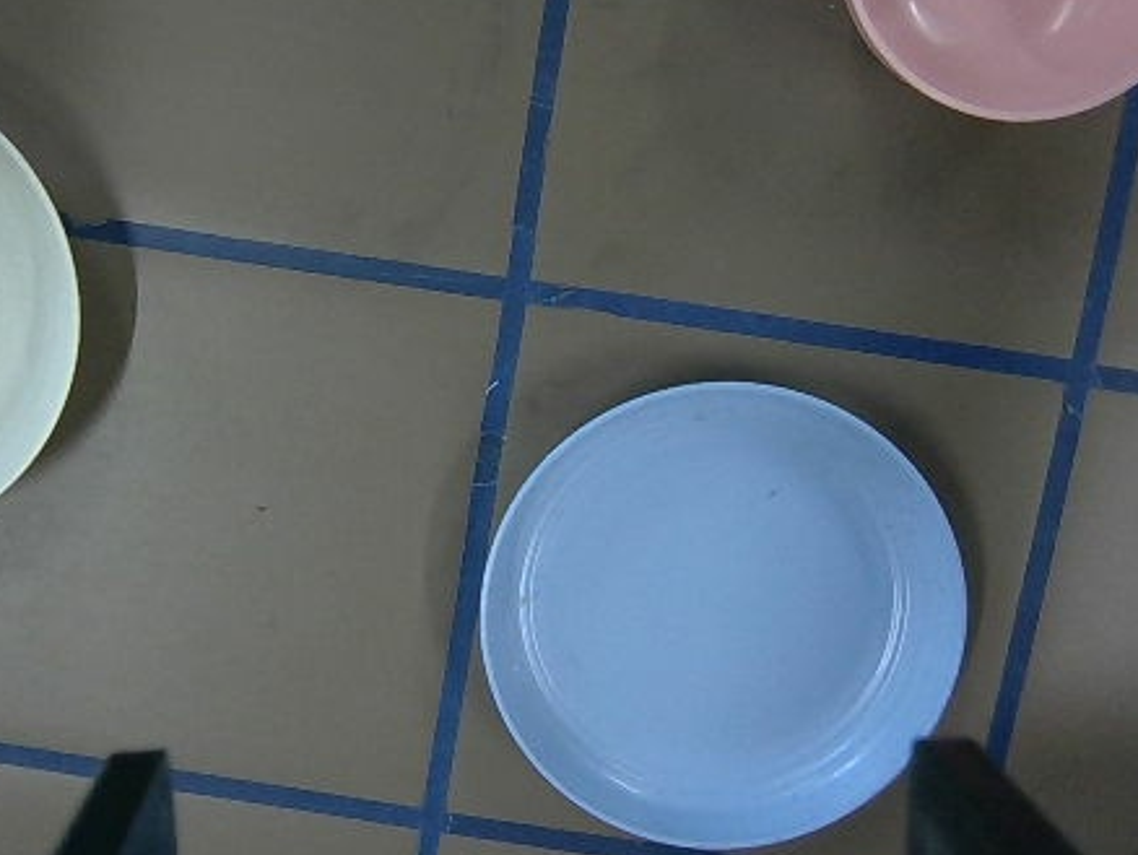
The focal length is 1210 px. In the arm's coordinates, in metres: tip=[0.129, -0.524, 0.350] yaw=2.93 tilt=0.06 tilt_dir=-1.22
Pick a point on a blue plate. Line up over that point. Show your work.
Blue plate: pixel (726, 599)
Spot straight below the gripper: (501, 422)
Offset right in the picture: about 0.093 m
Offset up in the picture: about -0.077 m
Picture right, in the arm's axes = (cos(yaw), sin(yaw)) = (cos(2.93), sin(2.93)) = (-0.978, 0.210)
Picture up, in the arm's axes = (-sin(yaw), cos(yaw)) = (-0.210, -0.978)
Move = offset right * picture right + offset up * picture up = 0.093 * (-0.978, 0.210) + (-0.077) * (-0.210, -0.978) = (-0.075, 0.095) m
Target = tip + move = (0.129, -0.524) + (-0.075, 0.095) = (0.054, -0.429) m
Distance to move = sqrt((-0.075)^2 + 0.095^2) = 0.121 m
Lined up already (within 0.02 m)? 0.121 >= 0.02, so no
